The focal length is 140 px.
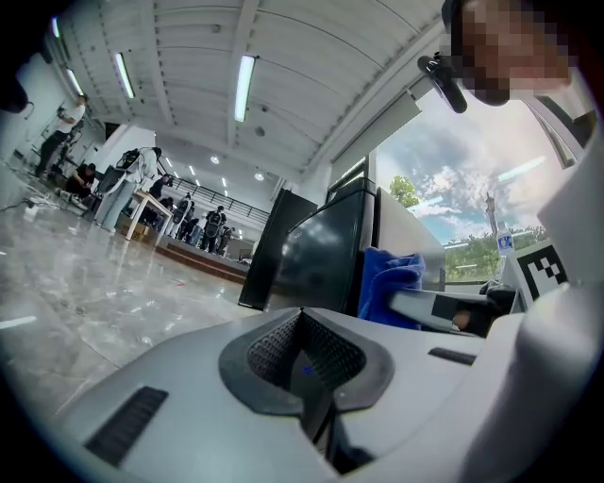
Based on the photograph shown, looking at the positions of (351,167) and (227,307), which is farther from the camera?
(351,167)

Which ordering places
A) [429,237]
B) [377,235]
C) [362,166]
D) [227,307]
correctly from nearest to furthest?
[377,235]
[429,237]
[227,307]
[362,166]

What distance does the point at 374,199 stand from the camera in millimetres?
209

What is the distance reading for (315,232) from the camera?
29.8 cm

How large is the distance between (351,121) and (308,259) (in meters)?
2.595

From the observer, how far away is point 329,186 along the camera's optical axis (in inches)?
94.25

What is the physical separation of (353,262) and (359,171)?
202.9 centimetres

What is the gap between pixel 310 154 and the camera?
2958mm

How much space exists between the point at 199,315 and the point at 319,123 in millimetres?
3105

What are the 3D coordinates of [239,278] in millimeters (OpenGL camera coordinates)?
(-990, -650, -2145)

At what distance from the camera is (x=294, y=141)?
2.705m

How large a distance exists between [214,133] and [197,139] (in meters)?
0.508

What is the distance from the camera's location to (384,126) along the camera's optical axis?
1.349 metres

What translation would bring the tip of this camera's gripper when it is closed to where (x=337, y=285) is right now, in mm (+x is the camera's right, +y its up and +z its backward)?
(42, -11, -76)

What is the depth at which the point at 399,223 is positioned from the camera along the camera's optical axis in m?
0.225

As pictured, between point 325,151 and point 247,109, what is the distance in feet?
5.764

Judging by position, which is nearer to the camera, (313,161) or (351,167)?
(351,167)

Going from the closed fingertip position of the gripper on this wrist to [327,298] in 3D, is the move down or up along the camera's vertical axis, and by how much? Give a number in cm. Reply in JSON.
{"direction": "down", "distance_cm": 3.3}

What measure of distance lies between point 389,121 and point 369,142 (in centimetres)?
38.5

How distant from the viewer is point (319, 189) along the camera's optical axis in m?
2.405

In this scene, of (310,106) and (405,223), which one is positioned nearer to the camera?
(405,223)

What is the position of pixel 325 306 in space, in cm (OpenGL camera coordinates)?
(3.5, -9.8, -19.3)

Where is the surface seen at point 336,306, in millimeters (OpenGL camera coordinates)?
(46, -88, -172)

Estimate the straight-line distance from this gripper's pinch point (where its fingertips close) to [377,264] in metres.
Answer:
0.097

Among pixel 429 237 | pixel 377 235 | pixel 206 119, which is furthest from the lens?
pixel 206 119

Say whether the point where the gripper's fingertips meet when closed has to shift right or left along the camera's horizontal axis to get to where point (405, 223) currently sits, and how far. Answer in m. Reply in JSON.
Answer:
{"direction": "right", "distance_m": 0.189}

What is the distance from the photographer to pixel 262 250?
3.725ft
